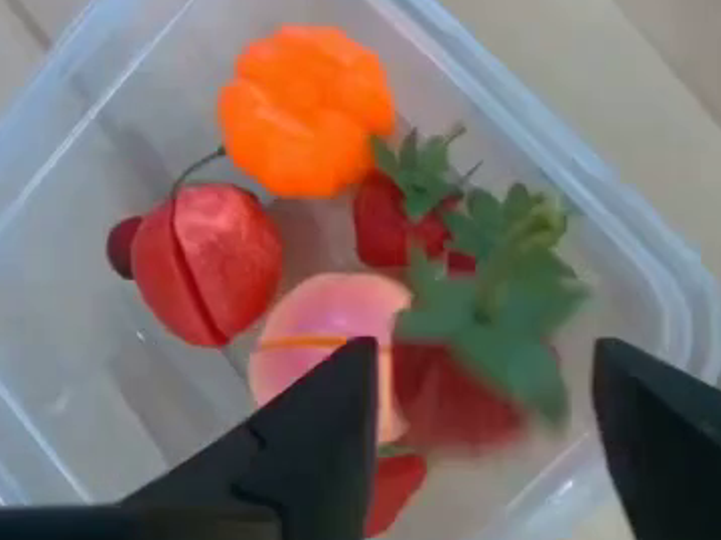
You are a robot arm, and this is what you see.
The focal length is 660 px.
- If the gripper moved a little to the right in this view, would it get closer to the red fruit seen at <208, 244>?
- no
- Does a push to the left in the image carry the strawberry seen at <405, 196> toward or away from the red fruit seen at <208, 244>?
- toward
